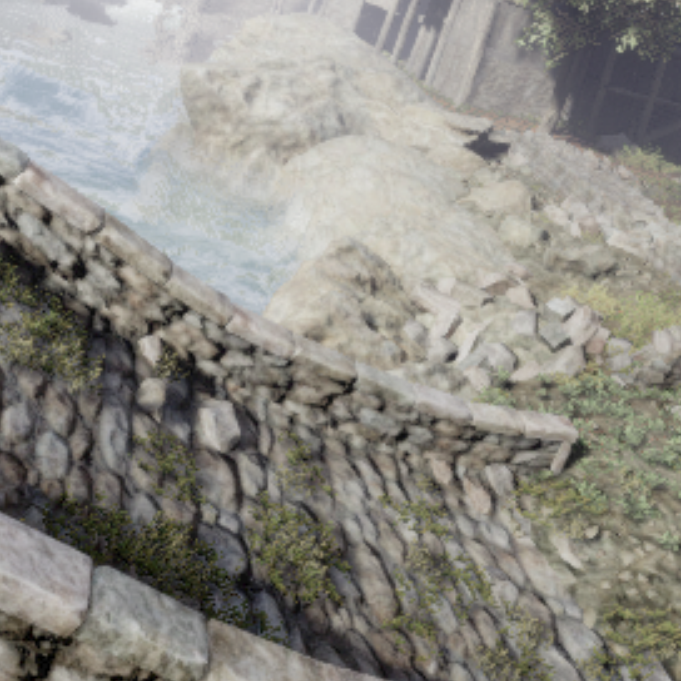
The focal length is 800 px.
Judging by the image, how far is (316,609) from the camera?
20.6ft

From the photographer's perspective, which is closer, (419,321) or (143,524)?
(143,524)

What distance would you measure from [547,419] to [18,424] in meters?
5.78

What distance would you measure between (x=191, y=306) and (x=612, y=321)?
25.7ft

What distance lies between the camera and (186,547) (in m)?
5.90

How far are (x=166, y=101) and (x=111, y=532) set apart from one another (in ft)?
72.2

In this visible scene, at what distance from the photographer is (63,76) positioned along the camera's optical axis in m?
29.4

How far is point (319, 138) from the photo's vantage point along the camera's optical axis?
1973 cm

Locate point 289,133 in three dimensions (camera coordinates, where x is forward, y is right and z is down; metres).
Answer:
(19.39, -1.25, -5.15)

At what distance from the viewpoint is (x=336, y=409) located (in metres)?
8.38

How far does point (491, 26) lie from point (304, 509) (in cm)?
2923

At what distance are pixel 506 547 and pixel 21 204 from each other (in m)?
5.46

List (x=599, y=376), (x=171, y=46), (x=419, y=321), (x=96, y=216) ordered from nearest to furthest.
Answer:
(x=96, y=216) → (x=599, y=376) → (x=419, y=321) → (x=171, y=46)

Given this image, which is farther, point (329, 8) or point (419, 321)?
point (329, 8)

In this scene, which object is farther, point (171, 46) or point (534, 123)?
point (171, 46)

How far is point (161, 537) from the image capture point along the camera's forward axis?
18.6 feet

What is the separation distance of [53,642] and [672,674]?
5575 millimetres

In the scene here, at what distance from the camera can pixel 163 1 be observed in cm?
5523

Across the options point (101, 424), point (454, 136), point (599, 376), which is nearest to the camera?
point (101, 424)

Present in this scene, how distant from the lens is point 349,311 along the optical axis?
36.5ft

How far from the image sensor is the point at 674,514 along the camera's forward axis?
29.3 feet

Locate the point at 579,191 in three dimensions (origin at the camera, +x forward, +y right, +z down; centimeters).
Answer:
(1853, 577, -360)

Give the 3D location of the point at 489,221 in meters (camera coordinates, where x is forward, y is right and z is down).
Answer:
(16.34, 3.12, -2.52)
